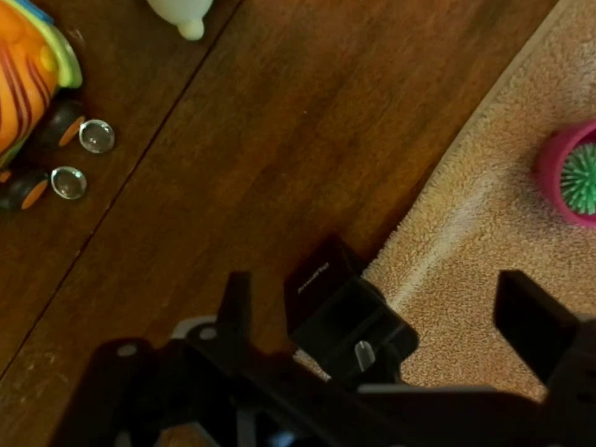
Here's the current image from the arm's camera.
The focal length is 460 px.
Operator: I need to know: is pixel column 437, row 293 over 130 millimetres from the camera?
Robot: yep
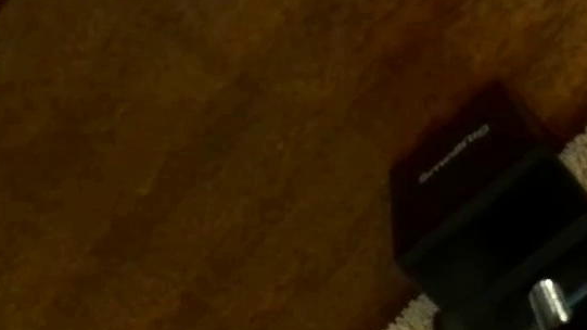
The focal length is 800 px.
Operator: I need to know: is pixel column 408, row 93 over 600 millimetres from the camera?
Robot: nope
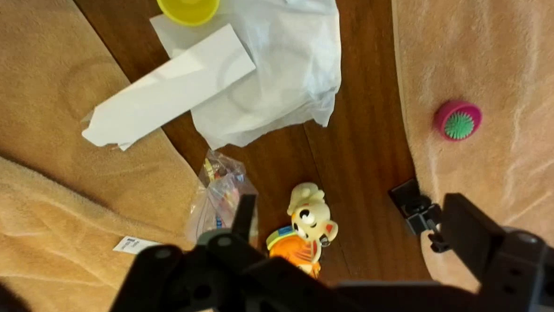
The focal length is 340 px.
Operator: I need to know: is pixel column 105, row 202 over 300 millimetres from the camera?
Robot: yep
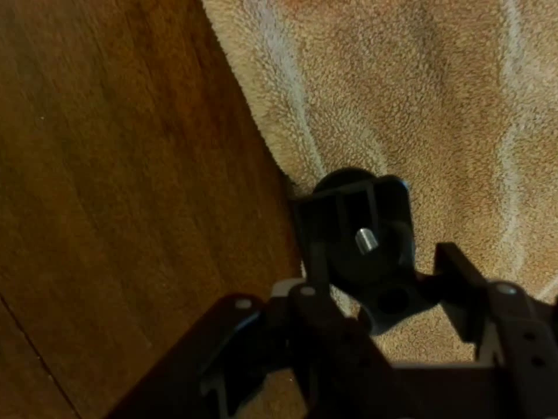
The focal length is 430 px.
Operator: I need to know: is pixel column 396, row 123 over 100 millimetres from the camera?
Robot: yep
